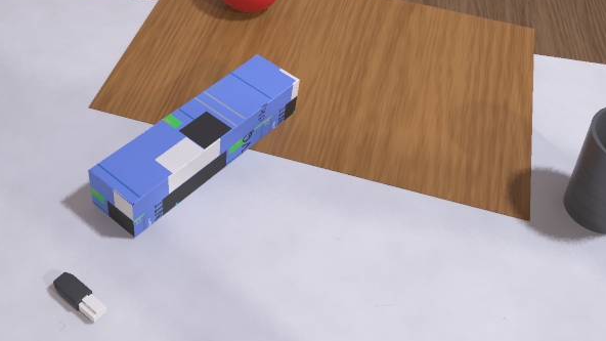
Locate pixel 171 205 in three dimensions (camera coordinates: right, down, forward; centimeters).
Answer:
(-10.1, 2.7, 54.0)

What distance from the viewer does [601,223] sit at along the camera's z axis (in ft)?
1.882

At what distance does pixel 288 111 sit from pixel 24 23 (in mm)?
279

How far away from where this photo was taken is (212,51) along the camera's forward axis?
2.215 feet

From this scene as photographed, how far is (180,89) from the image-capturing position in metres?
0.635

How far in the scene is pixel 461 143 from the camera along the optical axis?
63.2 cm

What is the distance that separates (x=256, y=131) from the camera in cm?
59.0

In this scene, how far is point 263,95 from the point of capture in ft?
1.916

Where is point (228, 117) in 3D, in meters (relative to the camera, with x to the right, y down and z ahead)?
(-0.059, -0.042, 0.562)

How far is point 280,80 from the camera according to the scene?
59.9 cm

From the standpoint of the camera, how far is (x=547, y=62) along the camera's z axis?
0.725 m

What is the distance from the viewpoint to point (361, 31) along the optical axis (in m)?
0.724

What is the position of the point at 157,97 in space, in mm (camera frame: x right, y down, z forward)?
(-129, -65, 624)
